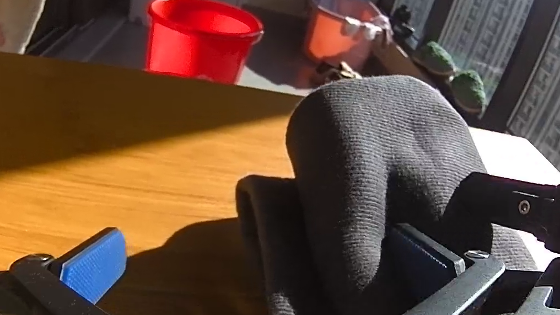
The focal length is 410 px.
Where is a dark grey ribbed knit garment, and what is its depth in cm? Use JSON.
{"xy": [380, 151], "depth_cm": 15.2}
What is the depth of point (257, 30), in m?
1.178
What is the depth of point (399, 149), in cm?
15.6
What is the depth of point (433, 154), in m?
0.161
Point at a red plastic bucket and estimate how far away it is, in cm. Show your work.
Position in the image: (196, 37)
Edges: (150, 31), (252, 46)
Size in pixels = √((252 - 150)² + (46 - 31)²) = 103 px
Actual size ≈ 29.2 cm
Depth = focal length · actual size / size in pixels = 410 · 29.2 / 103 = 116.2 cm
